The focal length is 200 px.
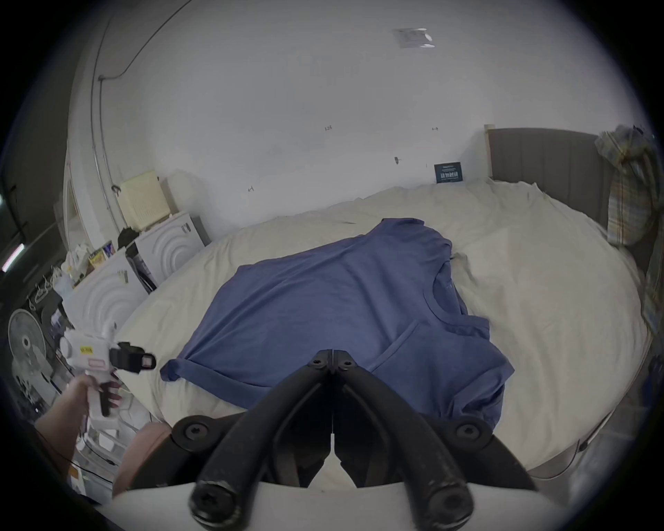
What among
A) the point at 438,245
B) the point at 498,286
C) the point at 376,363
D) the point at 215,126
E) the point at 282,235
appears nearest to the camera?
the point at 376,363

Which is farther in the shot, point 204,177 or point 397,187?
point 204,177

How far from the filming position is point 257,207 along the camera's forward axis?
1.31 metres

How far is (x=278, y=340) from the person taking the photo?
0.34 metres

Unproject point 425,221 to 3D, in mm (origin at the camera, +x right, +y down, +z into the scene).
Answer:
(285, -135, 547)

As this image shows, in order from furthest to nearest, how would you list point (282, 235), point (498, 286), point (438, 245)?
point (282, 235) > point (438, 245) > point (498, 286)

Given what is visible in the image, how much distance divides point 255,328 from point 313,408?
0.35 meters

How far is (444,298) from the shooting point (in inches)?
11.42

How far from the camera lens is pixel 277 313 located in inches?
15.95

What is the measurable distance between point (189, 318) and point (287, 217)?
2.692 feet

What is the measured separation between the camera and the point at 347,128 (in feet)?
3.10

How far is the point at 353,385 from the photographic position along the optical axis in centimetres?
7.5

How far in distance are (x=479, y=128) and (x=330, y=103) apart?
2.940 feet

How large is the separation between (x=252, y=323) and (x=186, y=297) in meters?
0.44

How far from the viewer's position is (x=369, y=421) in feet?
0.19

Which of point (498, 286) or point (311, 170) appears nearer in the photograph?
point (498, 286)

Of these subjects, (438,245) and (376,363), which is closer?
(376,363)

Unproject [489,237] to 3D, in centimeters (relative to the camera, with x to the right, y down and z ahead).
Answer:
(36.3, -6.6, 35.5)

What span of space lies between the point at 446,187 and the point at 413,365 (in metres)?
0.93

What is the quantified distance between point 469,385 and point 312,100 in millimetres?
1339

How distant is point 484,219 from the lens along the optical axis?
0.45 meters

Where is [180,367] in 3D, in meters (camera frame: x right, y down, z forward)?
(-0.309, 0.206, 0.286)

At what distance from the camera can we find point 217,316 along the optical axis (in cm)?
44.5
